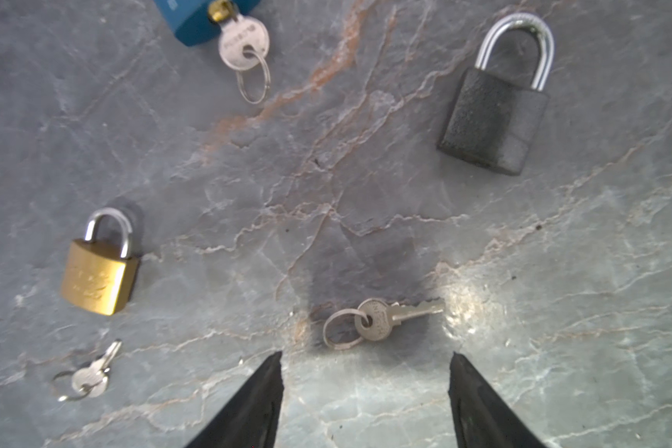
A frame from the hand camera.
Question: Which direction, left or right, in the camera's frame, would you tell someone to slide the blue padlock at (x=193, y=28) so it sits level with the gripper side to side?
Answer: right

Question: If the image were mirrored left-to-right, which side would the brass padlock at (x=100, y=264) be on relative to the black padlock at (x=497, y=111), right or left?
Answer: right

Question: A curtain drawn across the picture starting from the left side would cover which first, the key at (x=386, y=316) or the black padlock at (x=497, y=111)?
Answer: the key

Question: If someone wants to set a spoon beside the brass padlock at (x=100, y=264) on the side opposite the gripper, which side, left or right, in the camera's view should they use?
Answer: left

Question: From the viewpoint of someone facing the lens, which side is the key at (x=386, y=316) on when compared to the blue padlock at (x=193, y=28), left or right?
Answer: left

